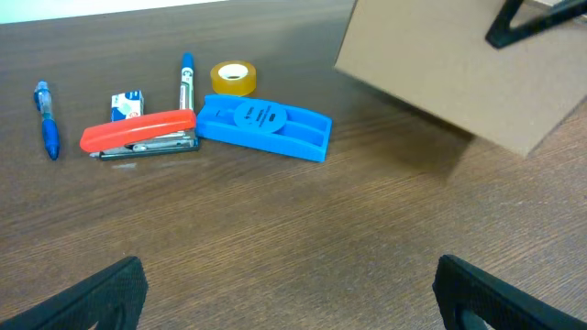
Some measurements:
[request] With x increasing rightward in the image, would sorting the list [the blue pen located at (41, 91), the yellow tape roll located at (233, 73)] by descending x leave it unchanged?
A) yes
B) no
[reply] B)
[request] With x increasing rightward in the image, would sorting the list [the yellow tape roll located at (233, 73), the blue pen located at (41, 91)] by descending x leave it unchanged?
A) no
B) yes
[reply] B)
